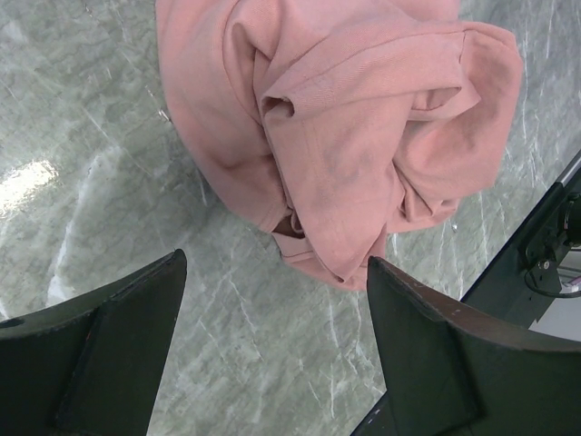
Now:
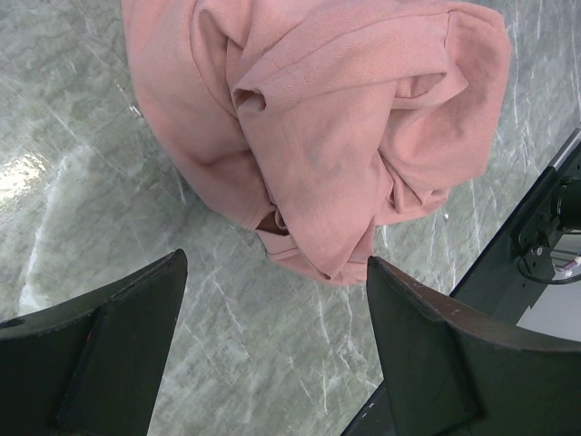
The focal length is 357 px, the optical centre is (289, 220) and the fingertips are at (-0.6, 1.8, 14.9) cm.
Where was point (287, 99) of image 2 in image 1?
[314, 107]
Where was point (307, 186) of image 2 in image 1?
[324, 191]
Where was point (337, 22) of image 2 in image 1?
[360, 37]
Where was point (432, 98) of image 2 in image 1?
[446, 111]
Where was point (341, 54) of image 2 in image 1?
[363, 68]
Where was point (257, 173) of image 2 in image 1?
[276, 178]
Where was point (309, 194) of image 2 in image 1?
[325, 199]
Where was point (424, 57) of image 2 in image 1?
[440, 72]
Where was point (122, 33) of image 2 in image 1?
[155, 42]
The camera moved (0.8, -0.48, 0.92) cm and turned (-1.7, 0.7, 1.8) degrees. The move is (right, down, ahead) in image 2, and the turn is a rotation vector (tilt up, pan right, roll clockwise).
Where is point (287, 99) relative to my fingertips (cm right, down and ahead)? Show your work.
Match in image 1: (314, 107)
Lens distortion: small
Corrected for the turn = (314, 107) rotated by (1.7, -0.7, -1.8) degrees = (306, 95)
Parallax in x = 306 − 287 = 19 px
Pixels from centre = 306 − 289 = 17 px
Depth = (focal length × move right − pixels from centre × move ahead) ÷ parallax = (357 × 0.8 − 17 × 0.92) ÷ 19 = (285.6 − 15.64) ÷ 19 = 269.96 ÷ 19 = 14.2 cm
Right of the camera = (x − centre x) × depth ÷ focal length = (287 − 289) × 14.2 ÷ 357 = -0.1 cm
Down from the camera = (y − centre y) × depth ÷ focal length = (99 − 220) × 14.2 ÷ 357 = -4.8 cm
Offset = (right, down, depth) − fingertips = (-0.1, -4.8, 14.2) − (-0.6, 1.8, 14.9) = (0.5, -6.6, -0.7) cm
Is that point where the fingertips would close? no
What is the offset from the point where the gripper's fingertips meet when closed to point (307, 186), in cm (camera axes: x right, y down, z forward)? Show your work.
Match in image 1: (324, 191)
Lens distortion: small
Corrected for the turn = (324, 191) rotated by (1.7, -0.7, -1.8) degrees = (319, 179)
Parallax in x = 319 − 307 = 12 px
Pixels from centre = 319 − 289 = 30 px
Depth = (focal length × move right − pixels from centre × move ahead) ÷ parallax = (357 × 0.8 − 30 × 0.92) ÷ 12 = (285.6 − 27.6) ÷ 12 = 258 ÷ 12 = 21.5 cm
Right of the camera = (x − centre x) × depth ÷ focal length = (307 − 289) × 21.5 ÷ 357 = 1.1 cm
Down from the camera = (y − centre y) × depth ÷ focal length = (186 − 220) × 21.5 ÷ 357 = -2.0 cm
Offset = (right, down, depth) − fingertips = (1.1, -2.0, 21.5) − (-0.6, 1.8, 14.9) = (1.7, -3.8, 6.6) cm
Is that point where the fingertips would close? no
